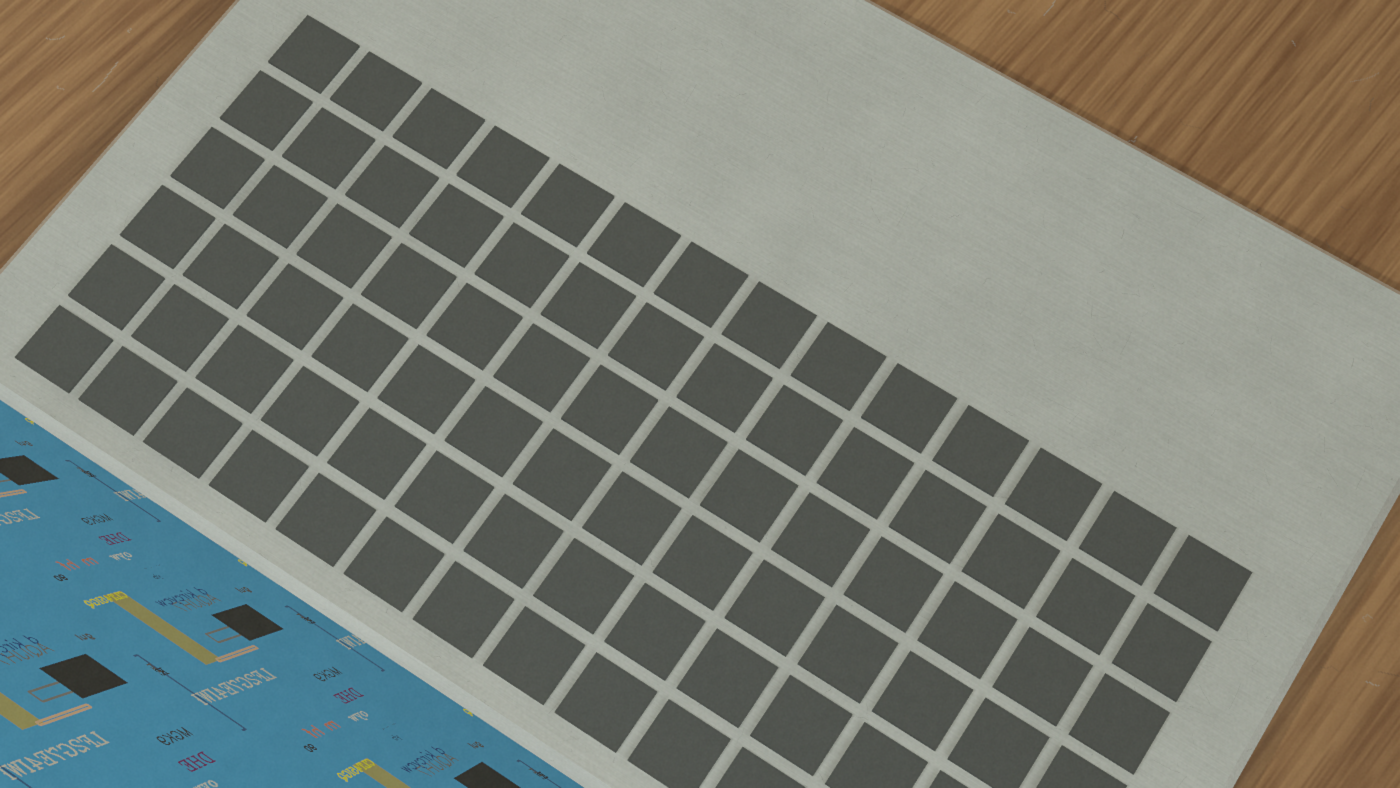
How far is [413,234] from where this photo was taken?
50.8 cm

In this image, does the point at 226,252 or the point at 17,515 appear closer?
the point at 17,515

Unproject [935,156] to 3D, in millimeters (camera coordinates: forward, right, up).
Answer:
(517, 57, 57)

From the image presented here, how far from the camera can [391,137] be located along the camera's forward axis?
51.9 centimetres

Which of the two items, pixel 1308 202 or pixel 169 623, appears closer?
pixel 169 623

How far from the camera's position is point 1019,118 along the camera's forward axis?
0.52 metres

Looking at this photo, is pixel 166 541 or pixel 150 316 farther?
pixel 150 316

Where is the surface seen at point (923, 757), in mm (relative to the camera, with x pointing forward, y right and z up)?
(460, 48, -78)

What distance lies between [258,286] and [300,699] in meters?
0.12

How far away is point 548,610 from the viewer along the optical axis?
47.3cm

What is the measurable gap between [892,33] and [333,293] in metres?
0.15

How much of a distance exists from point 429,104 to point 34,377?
113mm

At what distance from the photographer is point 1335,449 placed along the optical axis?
488mm

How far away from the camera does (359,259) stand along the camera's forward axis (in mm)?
506

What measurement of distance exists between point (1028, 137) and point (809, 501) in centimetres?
10.9

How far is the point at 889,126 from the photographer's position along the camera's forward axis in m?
0.52

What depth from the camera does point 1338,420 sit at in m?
0.49
